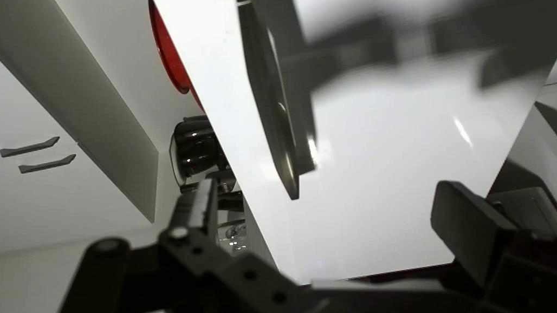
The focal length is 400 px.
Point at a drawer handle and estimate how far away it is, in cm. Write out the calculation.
Location: (27, 169)
Edge pixels: (19, 170), (73, 158)
Size in the image = √((73 − 19)² + (170 − 158)²) = 55 px
True size ≈ 15.6 cm
Distance = focal length × true size ÷ size in the image = 400 × 15.6 ÷ 55 = 113.5 cm
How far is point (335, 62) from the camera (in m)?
0.208
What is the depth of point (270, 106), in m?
0.211
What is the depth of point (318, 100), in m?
0.231
